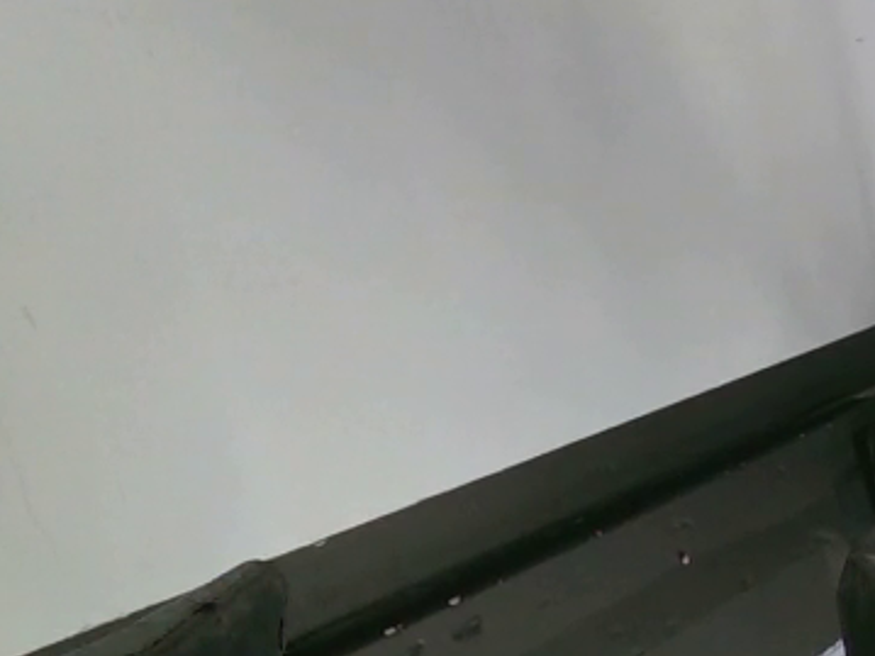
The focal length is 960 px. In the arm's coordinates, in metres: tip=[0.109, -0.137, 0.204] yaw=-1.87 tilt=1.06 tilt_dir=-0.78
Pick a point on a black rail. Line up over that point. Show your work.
Black rail: at (588, 579)
Spot straight below the gripper: (170, 524)
Offset right in the image ~ 0.177 m
Offset up in the image ~ -0.031 m
Image right, in the arm's axes = (cos(yaw), sin(yaw)) = (cos(-1.87), sin(-1.87)) = (-0.295, -0.956)
Image up, in the arm's axes = (-sin(yaw), cos(yaw)) = (0.956, -0.295)
Move = offset right * image right + offset up * image up = 0.177 * (-0.295, -0.956) + (-0.031) * (0.956, -0.295) = (-0.082, -0.160) m
Goal = tip + move = (0.109, -0.137) + (-0.082, -0.160) = (0.027, -0.297) m
Length of the move = sqrt((-0.082)**2 + (-0.160)**2) = 0.180 m
Lined up before moving (within 0.02 m)? 0.180 >= 0.02, so no
